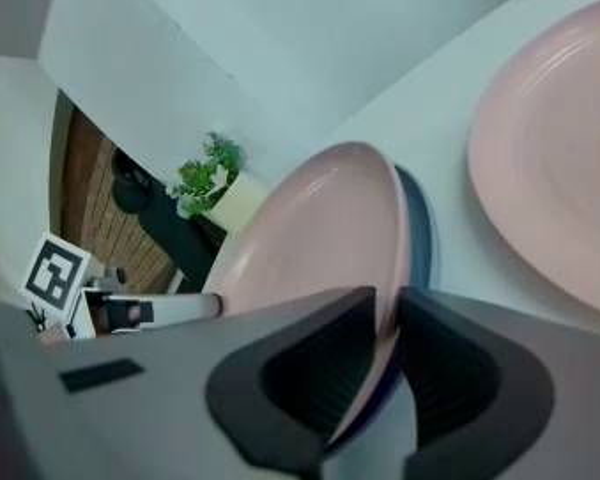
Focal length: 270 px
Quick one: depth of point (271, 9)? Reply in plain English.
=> The camera is 48.6 centimeters from point (271, 9).
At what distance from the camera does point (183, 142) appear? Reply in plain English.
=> 61.1 centimeters, roughly.
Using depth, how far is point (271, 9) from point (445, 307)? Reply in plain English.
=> Around 68.2 centimeters.
